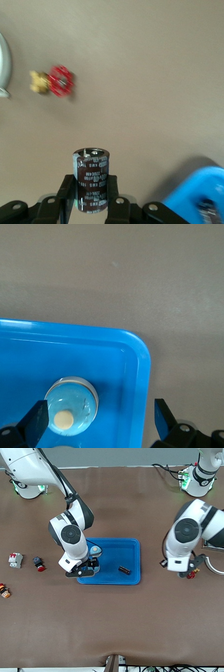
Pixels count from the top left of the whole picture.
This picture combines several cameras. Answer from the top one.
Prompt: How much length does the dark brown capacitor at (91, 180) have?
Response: My estimate is 51 mm.

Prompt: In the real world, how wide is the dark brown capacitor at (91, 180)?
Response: About 23 mm across.

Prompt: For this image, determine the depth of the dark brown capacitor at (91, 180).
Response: 143 mm.

